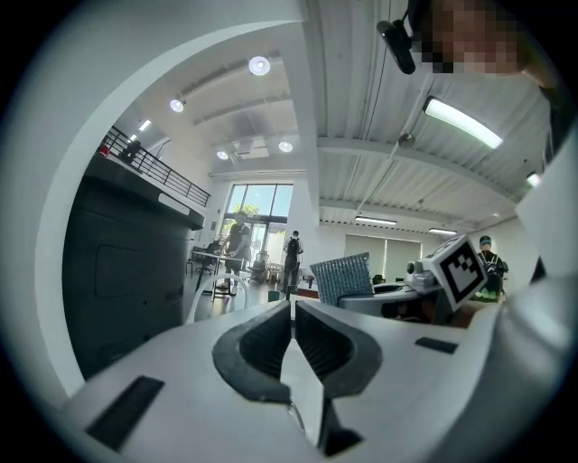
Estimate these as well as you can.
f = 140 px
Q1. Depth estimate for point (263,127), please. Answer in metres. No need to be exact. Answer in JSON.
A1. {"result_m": 3.85}

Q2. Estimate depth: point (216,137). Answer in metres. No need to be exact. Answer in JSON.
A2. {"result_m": 4.52}

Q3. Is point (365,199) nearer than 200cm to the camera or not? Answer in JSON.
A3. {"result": false}

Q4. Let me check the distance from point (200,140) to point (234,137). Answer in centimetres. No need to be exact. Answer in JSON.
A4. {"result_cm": 162}

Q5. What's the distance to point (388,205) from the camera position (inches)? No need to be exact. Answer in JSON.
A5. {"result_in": 121}

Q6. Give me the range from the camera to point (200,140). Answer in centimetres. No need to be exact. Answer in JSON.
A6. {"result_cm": 454}

